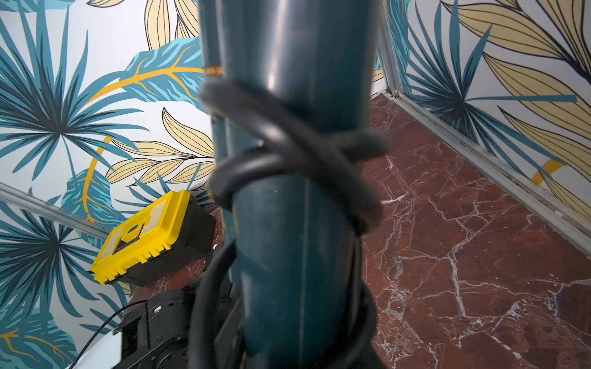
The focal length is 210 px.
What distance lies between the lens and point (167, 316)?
237mm

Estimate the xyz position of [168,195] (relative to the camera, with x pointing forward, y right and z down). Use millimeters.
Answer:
(638, -374, 41)

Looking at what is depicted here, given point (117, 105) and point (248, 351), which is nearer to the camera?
point (248, 351)

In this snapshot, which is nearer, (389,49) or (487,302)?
(487,302)

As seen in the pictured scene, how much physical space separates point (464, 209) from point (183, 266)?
77.2cm

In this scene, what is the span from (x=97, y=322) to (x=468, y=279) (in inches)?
42.43

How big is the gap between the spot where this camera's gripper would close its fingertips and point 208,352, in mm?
45

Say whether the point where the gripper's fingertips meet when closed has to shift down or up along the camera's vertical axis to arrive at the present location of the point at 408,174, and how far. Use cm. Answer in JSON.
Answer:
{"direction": "up", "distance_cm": 6.5}

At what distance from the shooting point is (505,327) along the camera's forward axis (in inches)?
10.69

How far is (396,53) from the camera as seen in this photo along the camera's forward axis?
1.931 feet

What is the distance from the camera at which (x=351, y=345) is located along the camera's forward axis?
0.07 metres

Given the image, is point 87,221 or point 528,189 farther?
point 87,221

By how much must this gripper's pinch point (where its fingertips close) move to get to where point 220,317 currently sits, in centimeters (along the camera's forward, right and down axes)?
(16.1, -8.7, 10.6)

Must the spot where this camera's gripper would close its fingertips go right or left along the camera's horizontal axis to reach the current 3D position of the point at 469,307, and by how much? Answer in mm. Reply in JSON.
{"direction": "right", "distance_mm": 258}

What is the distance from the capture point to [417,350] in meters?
0.30

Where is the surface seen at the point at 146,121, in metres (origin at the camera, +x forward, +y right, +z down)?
(0.630, -0.438, -0.172)

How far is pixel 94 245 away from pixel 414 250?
1103 mm

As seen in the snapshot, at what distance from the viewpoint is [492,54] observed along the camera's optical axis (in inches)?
12.62

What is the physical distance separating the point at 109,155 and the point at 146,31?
392 mm

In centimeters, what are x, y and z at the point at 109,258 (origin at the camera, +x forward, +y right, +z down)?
(61.9, -54.0, 21.4)

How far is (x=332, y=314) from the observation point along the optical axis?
0.07 meters

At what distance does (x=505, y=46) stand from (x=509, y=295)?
32.6 cm

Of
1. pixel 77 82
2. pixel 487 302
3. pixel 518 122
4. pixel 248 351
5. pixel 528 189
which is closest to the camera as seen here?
pixel 248 351

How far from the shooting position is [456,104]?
46.0cm

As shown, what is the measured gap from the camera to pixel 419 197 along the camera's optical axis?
42.0 centimetres

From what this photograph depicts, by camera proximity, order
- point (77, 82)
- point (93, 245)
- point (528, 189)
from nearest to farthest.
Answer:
point (528, 189) < point (77, 82) < point (93, 245)

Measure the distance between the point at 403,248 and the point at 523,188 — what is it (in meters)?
0.24
